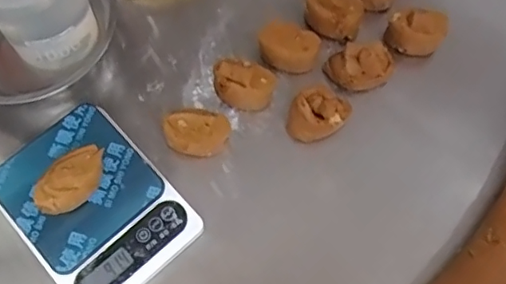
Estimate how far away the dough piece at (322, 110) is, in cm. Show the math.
Edge pixels: (329, 88), (294, 138)
Actual size ≈ 6.2 cm
Apparent size = √((329 − 294)² + (138 − 88)²) = 61 px
Focal length ≈ 540 px
Distance = focal length × actual size ÷ apparent size = 540 × 6.2 ÷ 61 = 54.9 cm
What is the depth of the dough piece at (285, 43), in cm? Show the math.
Edge pixels: (258, 36), (317, 55)
Actual size ≈ 6.5 cm
Apparent size = √((317 − 258)² + (55 − 36)²) = 62 px
Distance = focal length × actual size ÷ apparent size = 540 × 6.5 ÷ 62 = 56.6 cm
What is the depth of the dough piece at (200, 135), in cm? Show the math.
Edge pixels: (163, 130), (230, 130)
Actual size ≈ 6.7 cm
Apparent size = 230 − 163 = 67 px
Distance = focal length × actual size ÷ apparent size = 540 × 6.7 ÷ 67 = 54.0 cm
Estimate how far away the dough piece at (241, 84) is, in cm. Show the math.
Edge pixels: (213, 84), (276, 84)
Actual size ≈ 6.4 cm
Apparent size = 276 − 213 = 63 px
Distance = focal length × actual size ÷ apparent size = 540 × 6.4 ÷ 63 = 54.9 cm
